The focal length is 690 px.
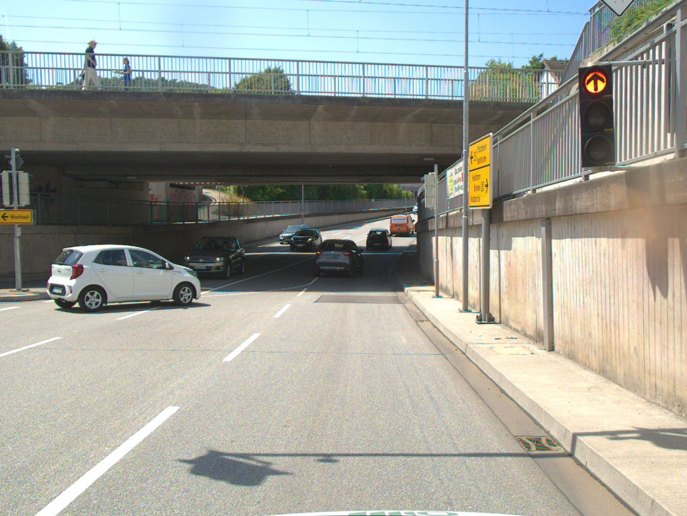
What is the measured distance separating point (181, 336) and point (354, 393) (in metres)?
5.45

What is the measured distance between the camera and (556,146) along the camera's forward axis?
9.56 metres

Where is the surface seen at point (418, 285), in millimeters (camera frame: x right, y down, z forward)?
(2589, 901, 23786)

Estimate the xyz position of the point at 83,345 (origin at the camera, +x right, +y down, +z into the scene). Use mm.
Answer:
(-4102, 1317, 11087)

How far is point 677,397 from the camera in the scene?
19.6 ft

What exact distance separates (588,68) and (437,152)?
881 inches

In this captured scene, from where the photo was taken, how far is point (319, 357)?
10.1 m

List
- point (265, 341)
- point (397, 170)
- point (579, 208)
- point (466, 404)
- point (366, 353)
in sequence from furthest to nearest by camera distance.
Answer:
point (397, 170), point (265, 341), point (366, 353), point (579, 208), point (466, 404)

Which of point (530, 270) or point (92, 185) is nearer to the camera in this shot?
point (530, 270)

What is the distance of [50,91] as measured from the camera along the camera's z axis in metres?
23.5

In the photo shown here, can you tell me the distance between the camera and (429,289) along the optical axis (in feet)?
72.1

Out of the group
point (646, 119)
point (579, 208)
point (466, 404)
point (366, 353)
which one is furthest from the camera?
point (366, 353)

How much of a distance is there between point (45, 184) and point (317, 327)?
2677 centimetres

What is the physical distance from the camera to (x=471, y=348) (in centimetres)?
1030

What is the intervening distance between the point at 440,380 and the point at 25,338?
7.46 meters

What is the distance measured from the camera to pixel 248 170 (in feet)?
124

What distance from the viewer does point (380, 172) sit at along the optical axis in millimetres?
38825

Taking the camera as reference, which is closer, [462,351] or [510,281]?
[462,351]

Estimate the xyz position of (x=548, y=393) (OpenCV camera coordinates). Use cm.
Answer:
(205, 129, 687)

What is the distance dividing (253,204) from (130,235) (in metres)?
33.4

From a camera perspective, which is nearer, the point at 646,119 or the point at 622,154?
the point at 646,119

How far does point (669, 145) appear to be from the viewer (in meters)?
6.15

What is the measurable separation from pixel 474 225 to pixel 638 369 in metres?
9.19
